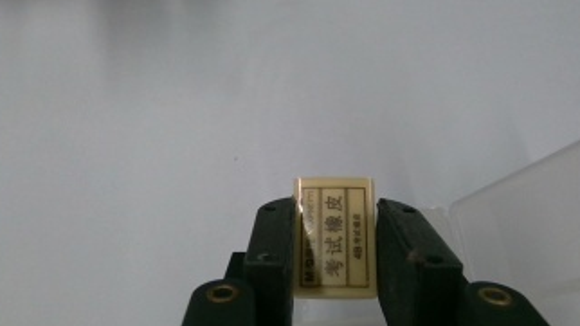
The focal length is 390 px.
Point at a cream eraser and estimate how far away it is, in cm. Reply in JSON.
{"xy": [335, 245], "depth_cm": 9.6}
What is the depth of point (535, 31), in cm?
23.7
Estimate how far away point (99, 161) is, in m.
0.194
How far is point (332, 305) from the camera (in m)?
0.170
